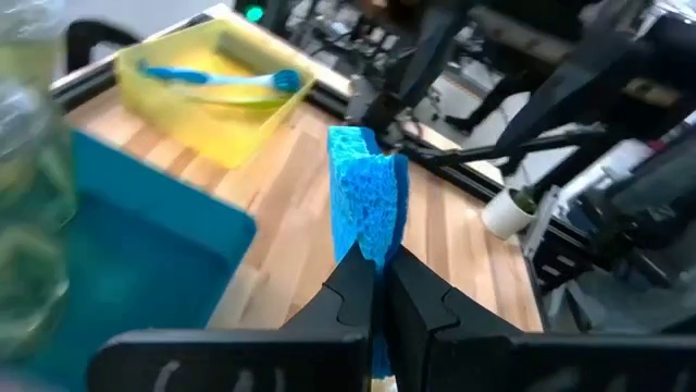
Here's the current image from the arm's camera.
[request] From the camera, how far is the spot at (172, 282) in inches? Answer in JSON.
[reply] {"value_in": 13.2}
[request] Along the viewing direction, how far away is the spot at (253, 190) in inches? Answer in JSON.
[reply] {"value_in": 18.2}
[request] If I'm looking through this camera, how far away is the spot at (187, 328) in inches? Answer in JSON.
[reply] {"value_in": 13.1}
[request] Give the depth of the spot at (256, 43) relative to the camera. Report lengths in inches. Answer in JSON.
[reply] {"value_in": 24.5}
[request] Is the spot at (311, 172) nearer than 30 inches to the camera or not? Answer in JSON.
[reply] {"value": true}
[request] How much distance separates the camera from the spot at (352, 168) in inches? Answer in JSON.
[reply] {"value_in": 3.6}
